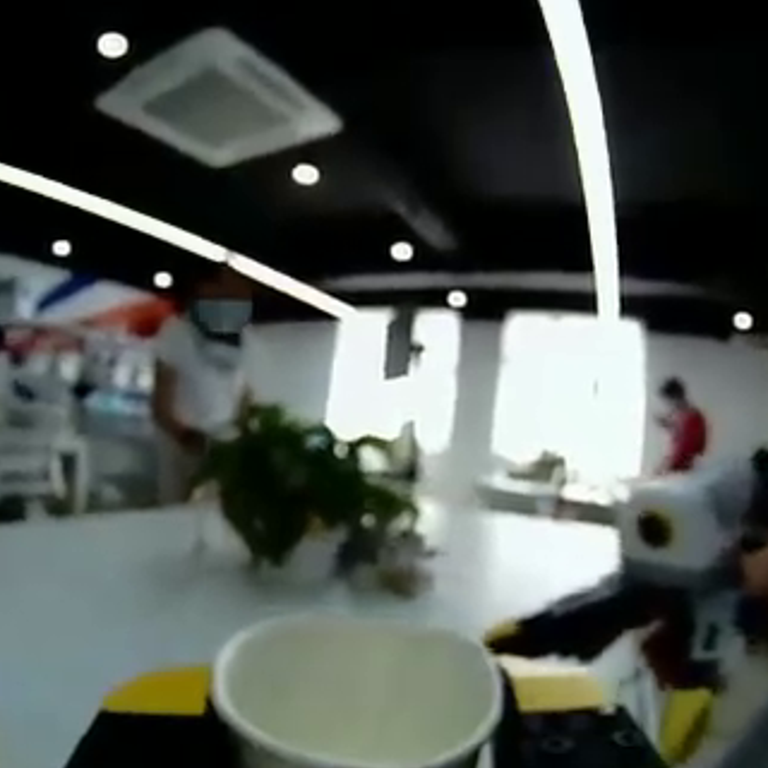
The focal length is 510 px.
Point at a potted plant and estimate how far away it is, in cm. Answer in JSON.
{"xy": [291, 483], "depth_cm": 75.0}
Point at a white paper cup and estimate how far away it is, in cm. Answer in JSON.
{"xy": [361, 723], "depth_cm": 10.7}
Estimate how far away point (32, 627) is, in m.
0.514
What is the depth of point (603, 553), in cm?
130.2
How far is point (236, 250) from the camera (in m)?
4.823
